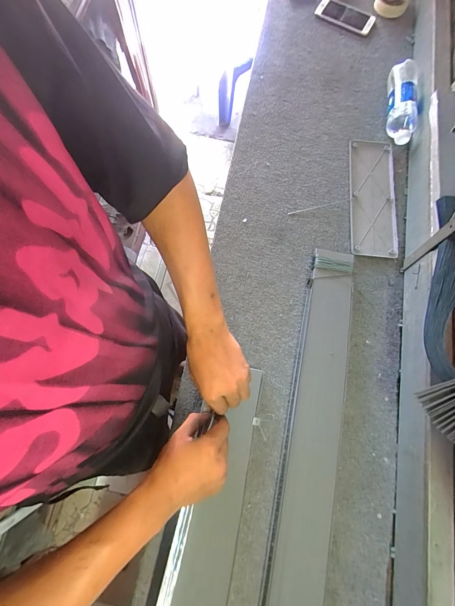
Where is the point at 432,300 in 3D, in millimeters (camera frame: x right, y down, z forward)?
(329, -5, 452)

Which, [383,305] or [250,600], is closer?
[250,600]

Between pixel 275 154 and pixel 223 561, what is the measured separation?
0.789 meters

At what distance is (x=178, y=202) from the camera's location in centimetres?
34.6

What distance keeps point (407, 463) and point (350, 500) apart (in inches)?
4.57

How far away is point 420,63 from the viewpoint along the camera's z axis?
611 millimetres

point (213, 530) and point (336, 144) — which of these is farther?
point (336, 144)

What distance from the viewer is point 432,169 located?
0.533 m

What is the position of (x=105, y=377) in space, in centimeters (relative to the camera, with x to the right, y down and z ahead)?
(-12.7, 7.8, 29.2)

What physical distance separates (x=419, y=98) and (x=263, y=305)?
56.7 centimetres

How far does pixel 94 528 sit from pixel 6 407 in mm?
218

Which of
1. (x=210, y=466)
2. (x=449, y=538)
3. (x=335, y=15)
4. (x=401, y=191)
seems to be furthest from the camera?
(x=335, y=15)

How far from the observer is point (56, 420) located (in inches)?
9.62

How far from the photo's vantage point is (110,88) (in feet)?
0.808

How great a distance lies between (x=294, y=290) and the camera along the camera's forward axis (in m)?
0.569

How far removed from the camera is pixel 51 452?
0.243 metres

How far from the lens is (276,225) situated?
60.7 cm

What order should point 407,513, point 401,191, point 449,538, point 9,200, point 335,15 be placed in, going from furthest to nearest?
point 335,15
point 401,191
point 407,513
point 449,538
point 9,200

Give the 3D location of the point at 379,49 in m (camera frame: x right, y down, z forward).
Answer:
(0.378, -0.632, 0.702)

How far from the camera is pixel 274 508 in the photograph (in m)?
0.478

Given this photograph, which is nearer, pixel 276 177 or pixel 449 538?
pixel 449 538

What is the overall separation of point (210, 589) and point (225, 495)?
0.138m

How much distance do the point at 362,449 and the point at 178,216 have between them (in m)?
0.503
